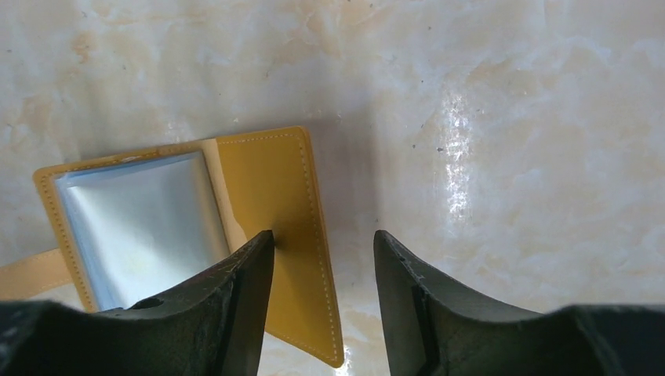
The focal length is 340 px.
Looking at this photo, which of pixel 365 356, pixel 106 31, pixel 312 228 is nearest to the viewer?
pixel 312 228

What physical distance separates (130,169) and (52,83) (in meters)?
0.073

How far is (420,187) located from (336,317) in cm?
7.6

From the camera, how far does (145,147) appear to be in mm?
181

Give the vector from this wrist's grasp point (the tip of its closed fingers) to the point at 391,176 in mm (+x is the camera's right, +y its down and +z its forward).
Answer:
(34, -27, 24)

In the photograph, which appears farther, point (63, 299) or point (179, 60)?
point (63, 299)

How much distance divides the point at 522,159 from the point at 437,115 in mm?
47

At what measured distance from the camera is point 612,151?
0.160 metres

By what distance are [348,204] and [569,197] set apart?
4.33 inches

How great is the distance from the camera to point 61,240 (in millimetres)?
164

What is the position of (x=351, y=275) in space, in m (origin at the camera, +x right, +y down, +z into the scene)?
(0.010, 0.047, 0.188)

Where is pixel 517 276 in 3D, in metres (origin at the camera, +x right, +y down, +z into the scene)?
(0.098, 0.046, 0.179)

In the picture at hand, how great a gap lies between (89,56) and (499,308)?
0.211 metres

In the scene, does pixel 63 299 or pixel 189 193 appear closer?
pixel 189 193

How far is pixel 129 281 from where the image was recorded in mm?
165

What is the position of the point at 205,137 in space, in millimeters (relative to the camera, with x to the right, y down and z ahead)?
(-67, -28, 177)

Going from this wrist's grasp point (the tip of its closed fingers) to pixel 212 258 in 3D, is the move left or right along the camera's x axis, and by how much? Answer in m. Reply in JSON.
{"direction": "left", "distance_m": 0.059}

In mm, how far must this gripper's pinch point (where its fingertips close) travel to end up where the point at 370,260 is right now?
47

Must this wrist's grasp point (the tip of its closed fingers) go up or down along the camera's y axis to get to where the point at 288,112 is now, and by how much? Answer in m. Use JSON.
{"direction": "up", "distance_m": 0.059}

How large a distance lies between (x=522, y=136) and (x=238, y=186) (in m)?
0.141

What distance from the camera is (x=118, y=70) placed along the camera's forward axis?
172 mm

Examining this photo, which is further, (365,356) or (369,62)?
(365,356)

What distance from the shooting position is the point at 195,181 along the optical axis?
17.2cm

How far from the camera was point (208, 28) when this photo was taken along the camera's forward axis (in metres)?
0.163

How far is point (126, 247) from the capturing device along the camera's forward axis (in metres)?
0.162

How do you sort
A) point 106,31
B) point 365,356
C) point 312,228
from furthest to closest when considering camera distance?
1. point 365,356
2. point 106,31
3. point 312,228

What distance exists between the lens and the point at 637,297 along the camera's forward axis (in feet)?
0.576
